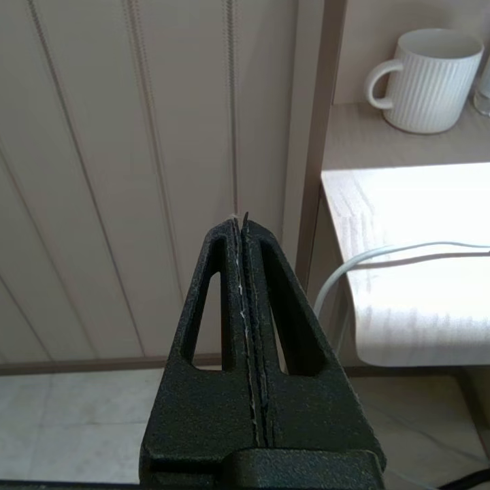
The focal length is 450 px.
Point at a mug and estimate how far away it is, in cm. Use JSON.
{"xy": [431, 69], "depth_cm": 53.3}
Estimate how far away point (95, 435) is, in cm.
115.8
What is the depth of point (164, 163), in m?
0.79
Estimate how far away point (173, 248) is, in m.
0.95
